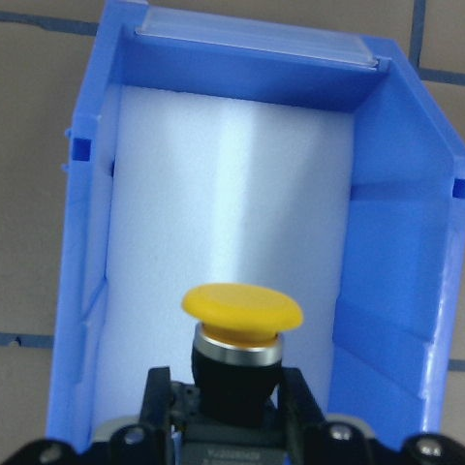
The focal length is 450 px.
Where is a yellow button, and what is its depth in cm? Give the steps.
Location: (243, 315)
Opposite edges: (186, 311), (302, 319)
Span in the image = √((302 − 186)² + (319 − 311)²) = 116 px
Actual span ≈ 4.0 cm
Distance from the camera = focal length × actual span ÷ span in the image = 450 × 4.0 ÷ 116 = 15.5 cm
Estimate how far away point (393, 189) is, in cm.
28.2
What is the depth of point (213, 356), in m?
0.145
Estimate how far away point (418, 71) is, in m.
0.364
